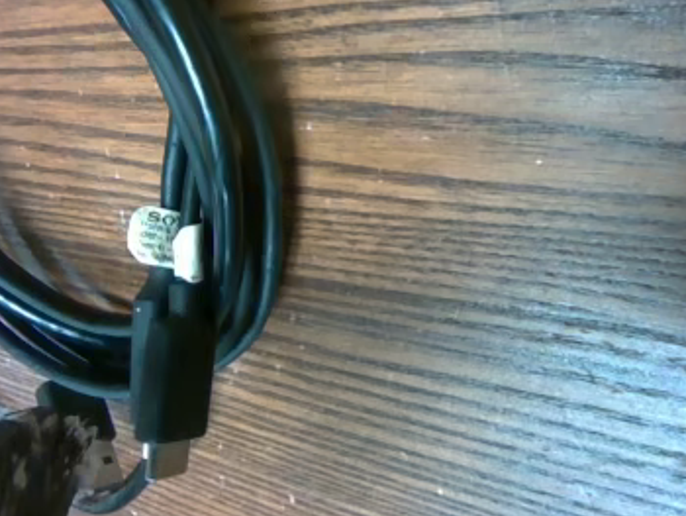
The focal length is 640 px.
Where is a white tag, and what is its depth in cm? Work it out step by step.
Position in the image: (157, 222)
Edges: (147, 264), (156, 208)
Span in the image = sqrt((156 - 147)^2 + (264 - 208)^2) = 57 px
Physical span ≈ 1.1 cm
Depth = focal length * physical span / span in the image = 640 * 1.1 / 57 = 12.4 cm
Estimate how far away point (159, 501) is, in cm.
17.9
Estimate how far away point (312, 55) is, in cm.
10.8
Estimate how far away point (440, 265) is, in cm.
11.0
